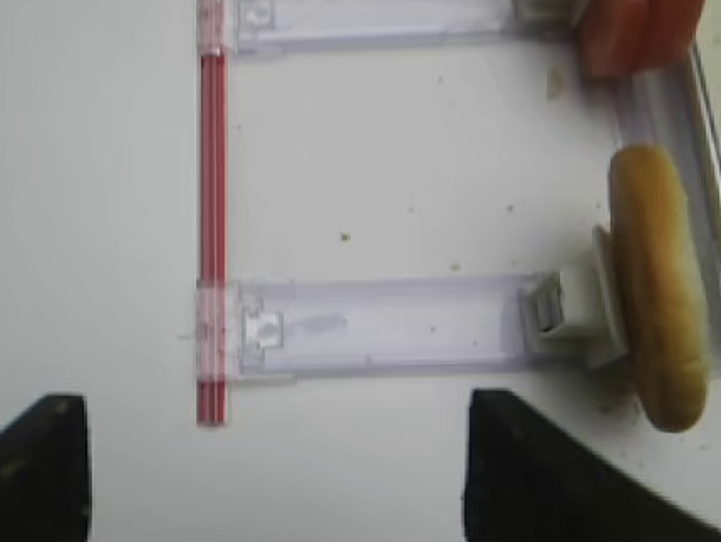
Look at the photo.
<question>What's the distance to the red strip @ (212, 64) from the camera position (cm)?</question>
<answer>It's about 34 cm away.</answer>
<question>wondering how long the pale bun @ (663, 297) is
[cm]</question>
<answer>Estimated 8 cm.</answer>
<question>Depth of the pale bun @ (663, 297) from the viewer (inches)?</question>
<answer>The camera is 9 in from the pale bun @ (663, 297).</answer>
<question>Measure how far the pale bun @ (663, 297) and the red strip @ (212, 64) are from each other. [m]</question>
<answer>I get 0.20 m.</answer>
